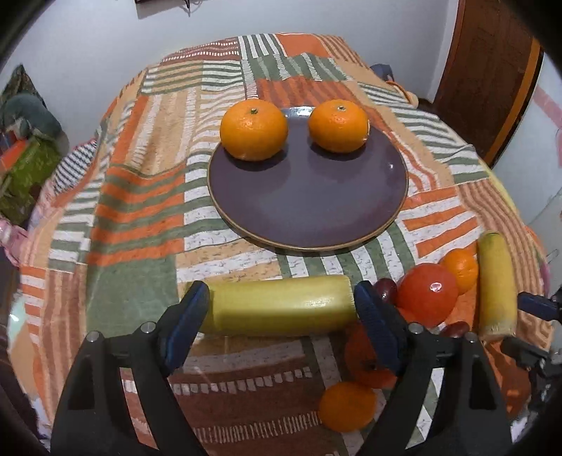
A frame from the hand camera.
### Need depth of pixel (x=102, y=288) from the camera. (in mm) Just the number.
141

### Need depth of pixel (x=184, y=375) from the camera. (in mm) Just the number.
110

### Need depth of pixel (x=199, y=134) from the camera. (in mm) Just the number.
242

### Need depth of pixel (x=294, y=45) from the camera. (in mm) Just the number.
391

### Need depth of pixel (x=254, y=319) from the camera. (in mm) Just the number.
112

### Need depth of pixel (x=390, y=84) from the camera. (in mm) Just the number.
393

### Find the distance between pixel (x=104, y=172) and the camera. (in mm) Just the number.
177

